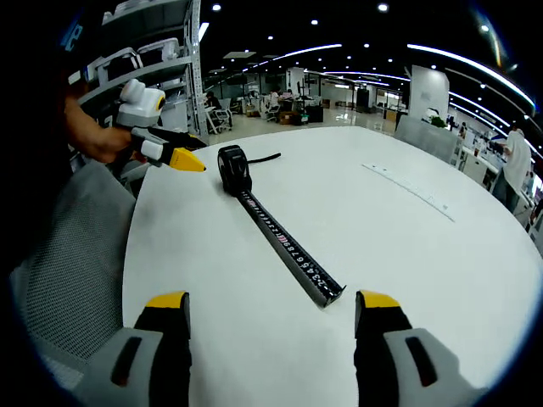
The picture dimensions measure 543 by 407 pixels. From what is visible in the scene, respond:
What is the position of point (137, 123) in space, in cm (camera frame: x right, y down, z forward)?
(-20.4, -12.9, 18.6)

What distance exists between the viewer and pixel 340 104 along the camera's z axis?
5.26m

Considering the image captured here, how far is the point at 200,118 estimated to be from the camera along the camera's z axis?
0.94 metres

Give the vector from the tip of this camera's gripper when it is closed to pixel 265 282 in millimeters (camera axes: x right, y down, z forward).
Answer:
(-15, 22, 67)

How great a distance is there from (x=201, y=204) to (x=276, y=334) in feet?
0.85

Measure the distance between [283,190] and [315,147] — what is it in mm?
296

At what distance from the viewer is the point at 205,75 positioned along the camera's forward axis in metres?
4.59

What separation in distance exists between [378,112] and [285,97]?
343.6cm

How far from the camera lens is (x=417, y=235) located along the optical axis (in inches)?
9.17

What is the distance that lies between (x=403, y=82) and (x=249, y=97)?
5560mm

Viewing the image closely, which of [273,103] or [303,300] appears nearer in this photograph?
[303,300]

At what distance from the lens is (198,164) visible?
0.22m

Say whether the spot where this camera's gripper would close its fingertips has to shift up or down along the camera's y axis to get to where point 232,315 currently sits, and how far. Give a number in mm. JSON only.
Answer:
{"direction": "down", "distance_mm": 48}

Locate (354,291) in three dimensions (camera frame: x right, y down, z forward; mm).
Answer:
(91, 93, 176)

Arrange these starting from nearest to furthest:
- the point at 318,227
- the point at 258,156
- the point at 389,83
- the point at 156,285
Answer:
the point at 156,285
the point at 318,227
the point at 258,156
the point at 389,83

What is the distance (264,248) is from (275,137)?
0.56 m

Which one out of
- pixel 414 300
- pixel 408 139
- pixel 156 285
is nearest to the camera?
pixel 414 300

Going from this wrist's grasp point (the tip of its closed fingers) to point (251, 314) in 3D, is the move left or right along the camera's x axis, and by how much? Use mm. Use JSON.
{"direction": "left", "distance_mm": 28}

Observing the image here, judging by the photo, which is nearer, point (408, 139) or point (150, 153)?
point (150, 153)

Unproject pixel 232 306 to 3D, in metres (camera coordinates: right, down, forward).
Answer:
(-0.045, 0.103, 0.168)

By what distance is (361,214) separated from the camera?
283 millimetres

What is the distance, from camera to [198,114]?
0.92 m

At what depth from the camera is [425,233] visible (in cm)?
23.4

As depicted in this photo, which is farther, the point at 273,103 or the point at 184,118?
the point at 273,103

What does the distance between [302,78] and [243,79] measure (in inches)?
81.98

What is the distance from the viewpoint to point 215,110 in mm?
3724

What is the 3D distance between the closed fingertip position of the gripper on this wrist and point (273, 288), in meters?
0.07
